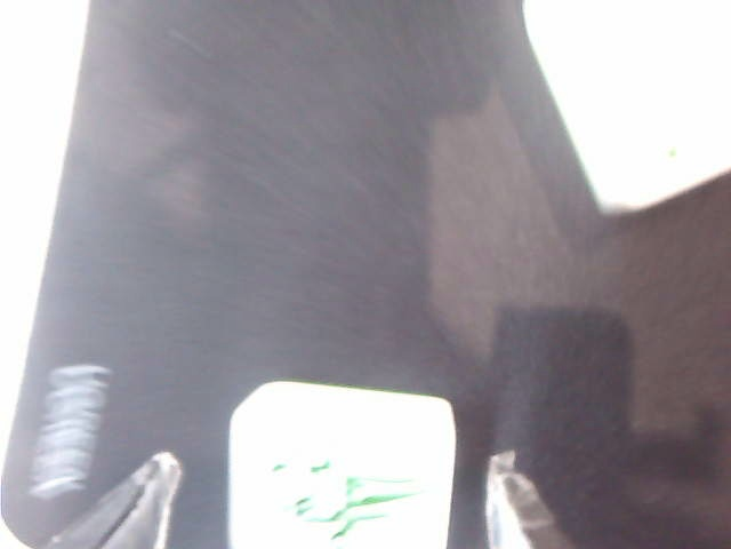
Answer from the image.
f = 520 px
The z-distance from the camera to the black mat located at (287, 229) is 127mm.
Of the point at (682, 40) and the point at (75, 181), the camera is farther from the point at (75, 181).
Seen from the camera, the point at (384, 54) lies at a depth of 118mm.
From the viewpoint of this photo, the point at (307, 264) is 128mm away.
The distance between the camera and the point at (680, 111) comes out to 93mm.
